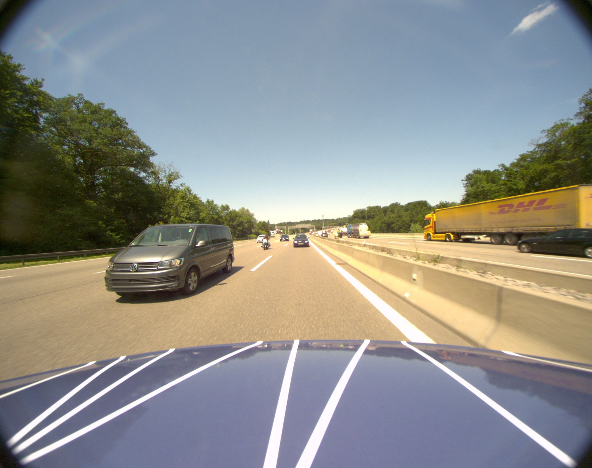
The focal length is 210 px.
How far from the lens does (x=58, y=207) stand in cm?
2694

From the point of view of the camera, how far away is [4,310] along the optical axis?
5.01 m

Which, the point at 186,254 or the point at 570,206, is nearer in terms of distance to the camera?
the point at 186,254

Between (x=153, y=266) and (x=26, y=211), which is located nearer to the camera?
(x=153, y=266)

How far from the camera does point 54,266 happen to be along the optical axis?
1414 cm

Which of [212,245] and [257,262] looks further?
[257,262]

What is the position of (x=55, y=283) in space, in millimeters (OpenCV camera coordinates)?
(-9351, 1839, 8035)

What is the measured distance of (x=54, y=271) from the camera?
38.2ft

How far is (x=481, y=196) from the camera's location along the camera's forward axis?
55.1 m

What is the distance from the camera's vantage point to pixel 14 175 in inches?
849

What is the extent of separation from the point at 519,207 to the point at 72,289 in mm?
26929

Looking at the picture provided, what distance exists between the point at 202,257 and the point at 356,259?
5878mm

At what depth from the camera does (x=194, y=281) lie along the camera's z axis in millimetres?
5671

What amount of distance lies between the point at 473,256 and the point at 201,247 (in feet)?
48.5

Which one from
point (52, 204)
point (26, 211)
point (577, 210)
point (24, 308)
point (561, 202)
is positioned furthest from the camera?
point (52, 204)

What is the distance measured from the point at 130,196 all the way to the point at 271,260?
133 feet

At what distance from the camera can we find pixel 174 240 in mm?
7107

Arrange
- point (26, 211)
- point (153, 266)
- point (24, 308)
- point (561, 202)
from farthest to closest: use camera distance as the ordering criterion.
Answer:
point (26, 211), point (561, 202), point (24, 308), point (153, 266)

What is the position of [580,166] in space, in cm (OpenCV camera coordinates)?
(5608, -1384, 4117)

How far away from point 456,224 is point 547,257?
13.1 m

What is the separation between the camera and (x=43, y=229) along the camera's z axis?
23.0m

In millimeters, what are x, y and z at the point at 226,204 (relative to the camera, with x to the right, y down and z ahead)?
(-23841, -10893, 70629)

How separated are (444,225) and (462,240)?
3295 millimetres
